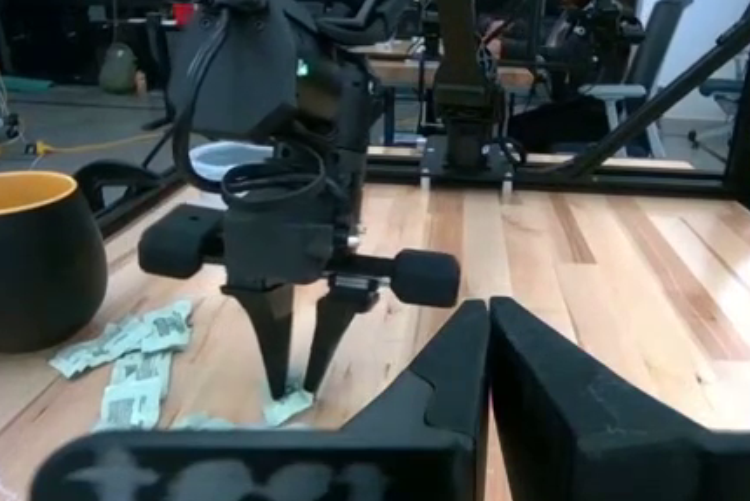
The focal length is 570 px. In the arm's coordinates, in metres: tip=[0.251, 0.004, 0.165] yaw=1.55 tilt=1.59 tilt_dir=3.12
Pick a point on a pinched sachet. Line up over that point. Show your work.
Pinched sachet: at (290, 405)
Spot straight below the gripper: below the image
Offset right in the image ≈ -0.098 m
Offset up in the image ≈ 0.196 m
Image right, in the arm's axes = (cos(yaw), sin(yaw)) = (cos(1.55), sin(1.55)) = (0.021, 1.000)
Image up, in the arm's axes = (-sin(yaw), cos(yaw)) = (-1.000, 0.021)
Move = offset right × image right + offset up × image up = -0.098 × (0.021, 1.000) + 0.196 × (-1.000, 0.021) = (-0.198, -0.094) m
Goal = tip + move = (0.251, 0.004) + (-0.198, -0.094) = (0.053, -0.090) m
Length of the move = √((-0.198)² + (-0.094)²) = 0.219 m
Lined up to begin with (within 0.02 m)? 0.219 ≥ 0.02, so no
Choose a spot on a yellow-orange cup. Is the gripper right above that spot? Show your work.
Yellow-orange cup: at (7, 257)
Spot straight below the gripper: below the image
Offset right in the image ≈ -0.281 m
Offset up in the image ≈ 0.227 m
Image right, in the arm's axes = (cos(yaw), sin(yaw)) = (cos(1.55), sin(1.55)) = (0.021, 1.000)
Image up, in the arm's axes = (-sin(yaw), cos(yaw)) = (-1.000, 0.021)
Move = offset right × image right + offset up × image up = -0.281 × (0.021, 1.000) + 0.227 × (-1.000, 0.021) = (-0.233, -0.276) m
Goal = tip + move = (0.251, 0.004) + (-0.233, -0.276) = (0.018, -0.272) m
Length of the move = √((-0.233)² + (-0.276)²) = 0.361 m
Lined up (within 0.02 m)? 0.361 ≥ 0.02, so no
